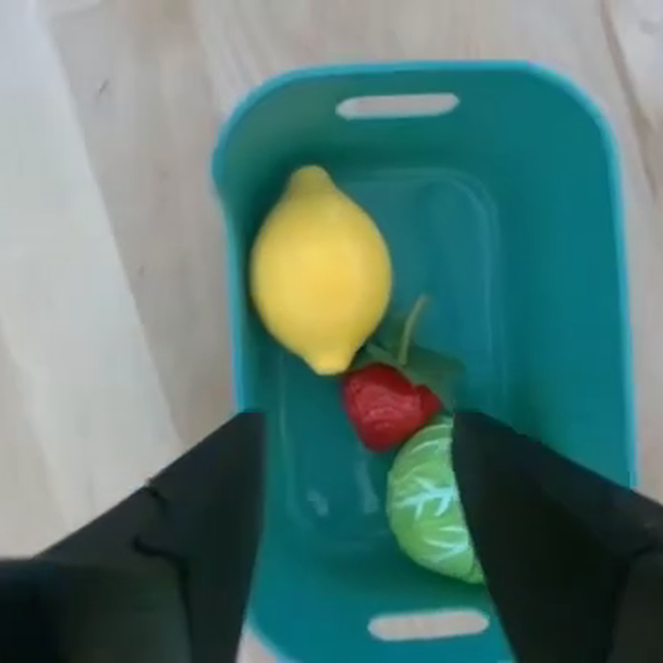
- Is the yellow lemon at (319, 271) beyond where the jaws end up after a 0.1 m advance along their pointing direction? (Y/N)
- N.
